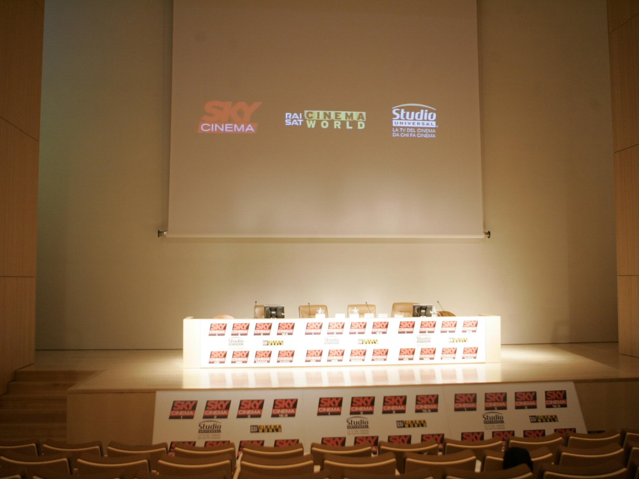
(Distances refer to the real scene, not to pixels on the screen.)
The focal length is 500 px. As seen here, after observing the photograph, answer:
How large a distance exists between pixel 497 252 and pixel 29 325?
23.8ft

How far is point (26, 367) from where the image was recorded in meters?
6.20

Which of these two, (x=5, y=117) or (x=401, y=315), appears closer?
(x=5, y=117)

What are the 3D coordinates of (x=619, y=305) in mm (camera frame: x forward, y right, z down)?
(7347, 4336, 961)

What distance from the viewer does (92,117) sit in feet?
26.6

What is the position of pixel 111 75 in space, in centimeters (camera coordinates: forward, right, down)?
(819, -343, -270)

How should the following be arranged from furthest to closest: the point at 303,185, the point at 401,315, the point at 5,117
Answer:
the point at 303,185 → the point at 401,315 → the point at 5,117

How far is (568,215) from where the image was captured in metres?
8.91

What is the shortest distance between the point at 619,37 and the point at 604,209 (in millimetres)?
3002

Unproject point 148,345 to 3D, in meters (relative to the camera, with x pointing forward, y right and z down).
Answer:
(8.06, -2.77, 1.72)

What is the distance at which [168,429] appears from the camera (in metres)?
4.48

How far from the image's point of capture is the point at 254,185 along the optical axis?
26.5 feet

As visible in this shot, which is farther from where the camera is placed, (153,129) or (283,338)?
(153,129)

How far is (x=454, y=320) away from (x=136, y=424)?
3.81m

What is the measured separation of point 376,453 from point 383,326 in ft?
6.14

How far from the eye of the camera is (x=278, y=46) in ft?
27.0

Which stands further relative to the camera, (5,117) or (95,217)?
(95,217)

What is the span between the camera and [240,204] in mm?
8036

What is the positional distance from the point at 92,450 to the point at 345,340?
11.2ft

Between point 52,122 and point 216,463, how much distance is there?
726 cm

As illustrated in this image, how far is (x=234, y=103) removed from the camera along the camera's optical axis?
8.11 m

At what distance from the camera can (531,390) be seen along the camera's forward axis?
195 inches

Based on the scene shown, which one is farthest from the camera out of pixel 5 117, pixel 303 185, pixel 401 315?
pixel 303 185
